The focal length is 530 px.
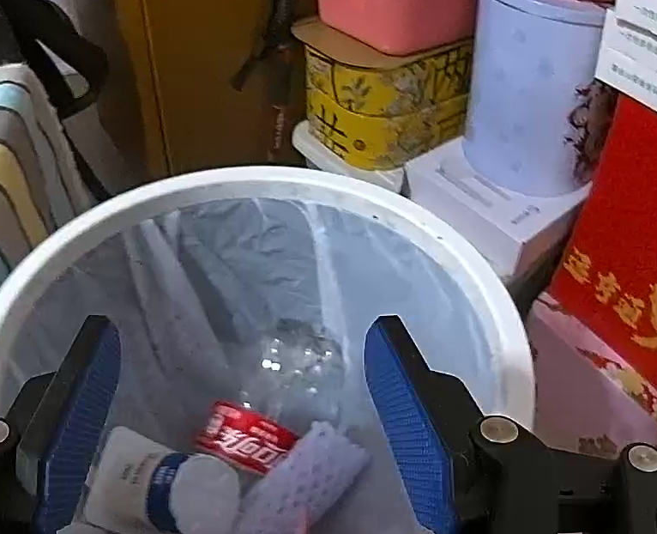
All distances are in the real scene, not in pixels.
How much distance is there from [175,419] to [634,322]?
545 mm

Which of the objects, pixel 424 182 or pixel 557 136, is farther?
pixel 424 182

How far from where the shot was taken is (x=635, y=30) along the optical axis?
42.1 centimetres

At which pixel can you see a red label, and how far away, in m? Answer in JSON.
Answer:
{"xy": [250, 440], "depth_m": 0.286}

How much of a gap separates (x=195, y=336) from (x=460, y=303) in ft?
0.569

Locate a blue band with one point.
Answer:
(156,488)

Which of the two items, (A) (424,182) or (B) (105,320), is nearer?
(B) (105,320)

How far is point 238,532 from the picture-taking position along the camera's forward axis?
25.5 cm

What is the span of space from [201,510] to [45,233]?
0.253 meters

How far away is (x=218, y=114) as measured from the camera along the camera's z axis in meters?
0.765

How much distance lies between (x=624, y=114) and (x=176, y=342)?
0.487 m

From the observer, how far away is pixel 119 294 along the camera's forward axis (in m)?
0.280

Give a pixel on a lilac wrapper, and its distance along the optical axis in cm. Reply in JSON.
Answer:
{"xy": [293, 496], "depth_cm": 26.5}

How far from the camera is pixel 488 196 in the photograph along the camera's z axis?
639 millimetres

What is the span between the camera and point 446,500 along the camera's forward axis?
0.075 meters

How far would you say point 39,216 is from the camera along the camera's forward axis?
1.185 ft

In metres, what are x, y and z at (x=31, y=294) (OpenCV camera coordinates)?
(-0.140, 0.016, 0.224)

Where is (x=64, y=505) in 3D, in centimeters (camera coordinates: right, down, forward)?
(-4.0, 4.0, 7.2)

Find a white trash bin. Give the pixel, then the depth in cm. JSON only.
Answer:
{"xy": [430, 221], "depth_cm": 26.1}

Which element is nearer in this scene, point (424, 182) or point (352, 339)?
point (352, 339)

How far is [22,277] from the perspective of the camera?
0.224 metres
